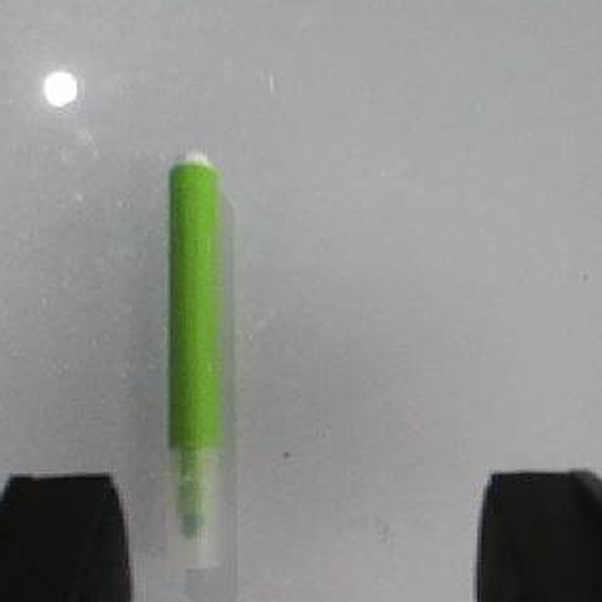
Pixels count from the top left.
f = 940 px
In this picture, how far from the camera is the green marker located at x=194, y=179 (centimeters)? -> About 30.4 centimetres from the camera.
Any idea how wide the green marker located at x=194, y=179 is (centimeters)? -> That'd be about 1.5 centimetres.
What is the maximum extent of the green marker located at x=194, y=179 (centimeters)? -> 12.3 centimetres end to end.
